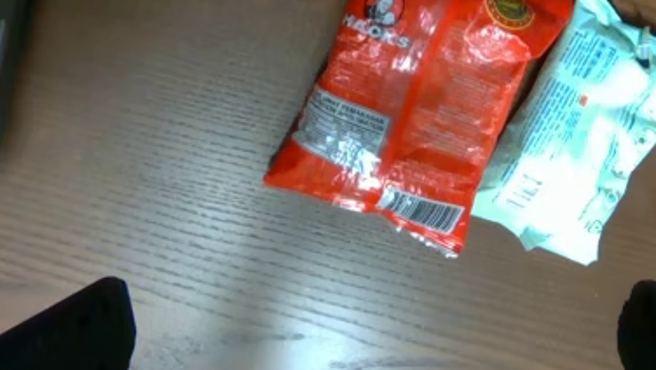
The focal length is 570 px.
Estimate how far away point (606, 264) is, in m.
0.335
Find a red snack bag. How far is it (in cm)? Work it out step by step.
Position in the image: (459, 6)
Opposite edges: (341, 29), (513, 95)
Span in pixels = √((513 - 341)² + (95 - 29)²) = 184 px
Physical span ≈ 8.8 cm
Distance = focal length · physical span / span in pixels = 570 · 8.8 / 184 = 27.3 cm
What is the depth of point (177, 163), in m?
0.302
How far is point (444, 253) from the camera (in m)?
0.325
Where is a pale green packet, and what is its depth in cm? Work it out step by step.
Position in the image: (615, 93)
Opposite edges: (518, 234), (648, 31)
Span in pixels = √((648 - 518)² + (234 - 31)²) = 241 px
Physical span ≈ 12.6 cm
Distance = focal length · physical span / span in pixels = 570 · 12.6 / 241 = 29.8 cm
